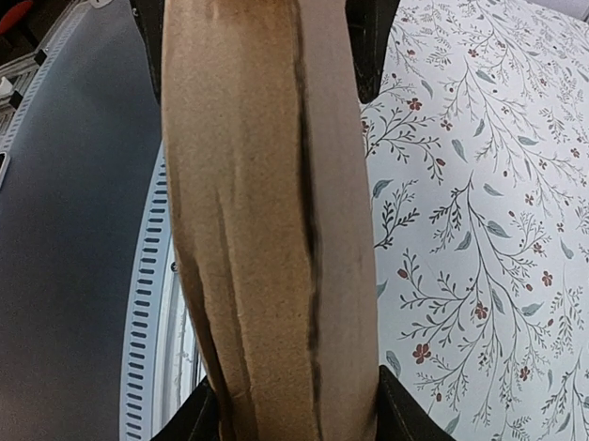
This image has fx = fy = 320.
Input: Depth to the surface at 532,110, please. I need it in meters. Answer in a sentence.
Output: The camera is 0.342 m from the surface at 532,110.
Input: I'd like to know the distance between the surface at 374,396 and the surface at 258,321. I need it in meters. Tell me briefly.
Output: About 0.043 m.
Input: From this vantage point, how far off is the surface at 374,396, in meters? Tell me briefly.
Output: Approximately 0.080 m.
Input: Say which is nearer to the lens: the surface at 258,321 or the surface at 24,251. Answer in a sentence.
Output: The closer one is the surface at 258,321.
Input: depth check: the surface at 103,99 beyond the surface at 369,248?
Output: Yes.
